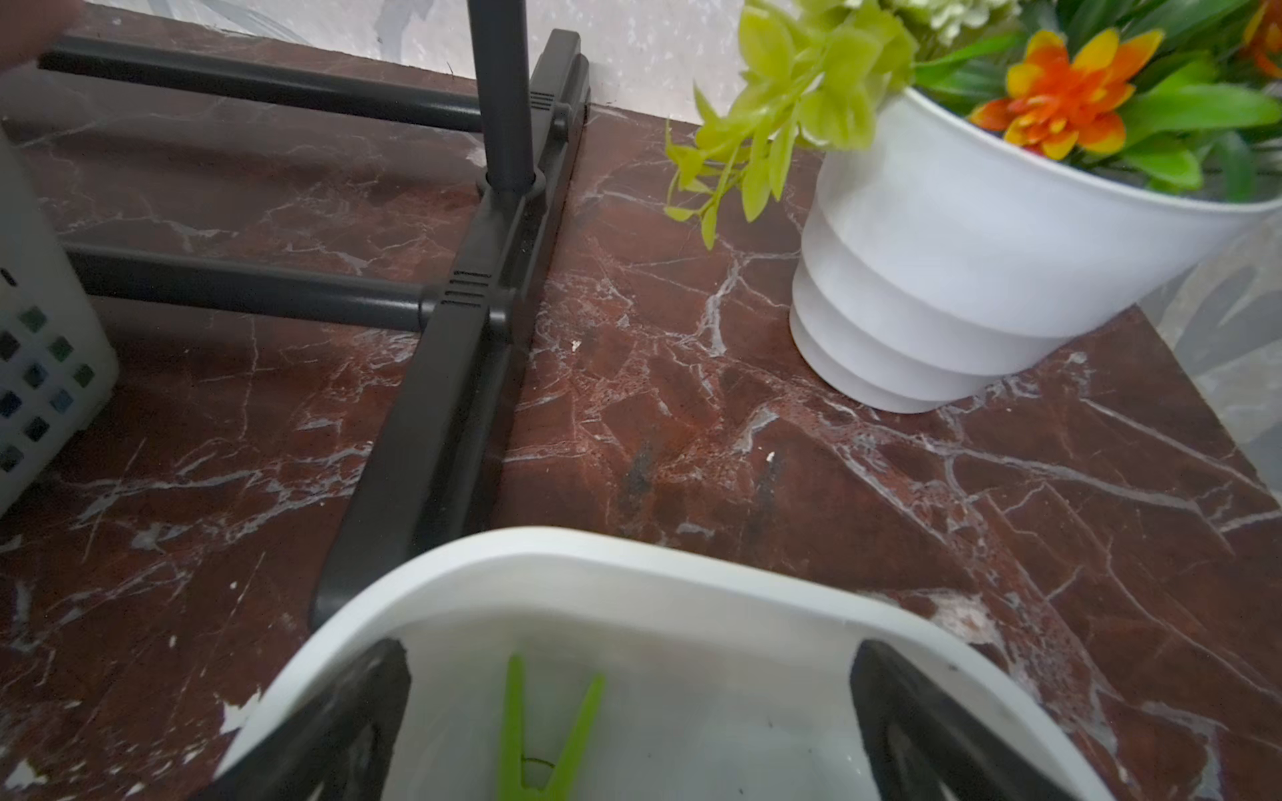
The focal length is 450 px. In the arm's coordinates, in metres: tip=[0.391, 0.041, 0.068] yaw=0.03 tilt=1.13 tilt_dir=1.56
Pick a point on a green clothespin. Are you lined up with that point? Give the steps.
Green clothespin: at (509, 749)
Where the gripper would land, going straight down: (611, 695)
Offset right in the image ≈ -0.027 m
Offset up in the image ≈ -0.013 m
Image right, in the arm's axes = (cos(yaw), sin(yaw)) = (cos(0.03), sin(0.03)) = (1.000, 0.030)
Image up, in the arm's axes = (-sin(yaw), cos(yaw)) = (-0.030, 1.000)
Move = offset right × image right + offset up × image up = -0.027 × (1.000, 0.030) + (-0.013) × (-0.030, 1.000) = (-0.027, -0.014) m
Goal = tip + move = (0.391, 0.041) + (-0.027, -0.014) = (0.364, 0.027) m
Length of the move = √((-0.027)² + (-0.014)²) = 0.030 m
Lined up (within 0.02 m)? 0.030 ≥ 0.02, so no
